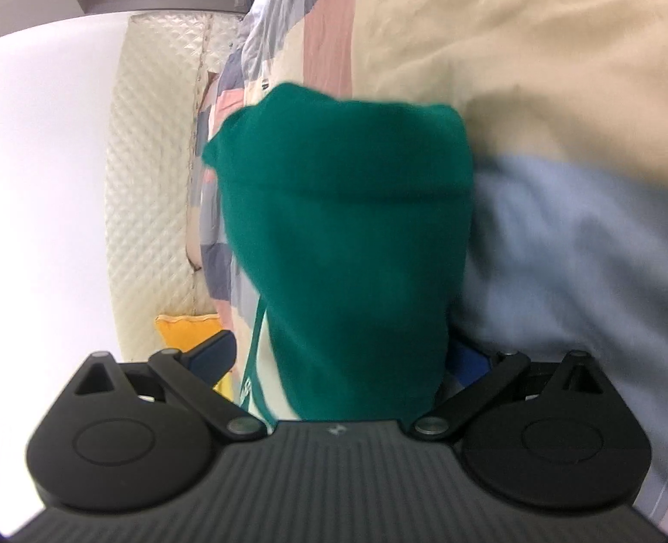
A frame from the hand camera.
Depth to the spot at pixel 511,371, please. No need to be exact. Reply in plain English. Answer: Around 0.08 m.
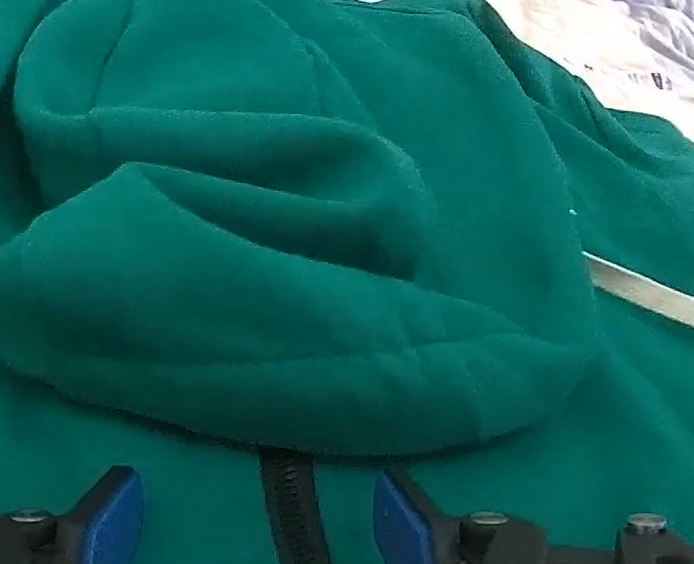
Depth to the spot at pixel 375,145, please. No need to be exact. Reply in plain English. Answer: Around 0.21 m.
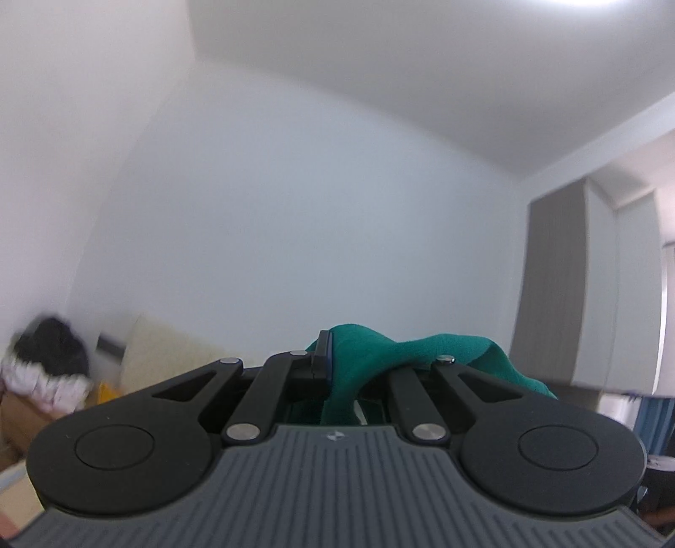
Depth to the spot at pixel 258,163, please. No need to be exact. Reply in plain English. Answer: Around 1.47 m.
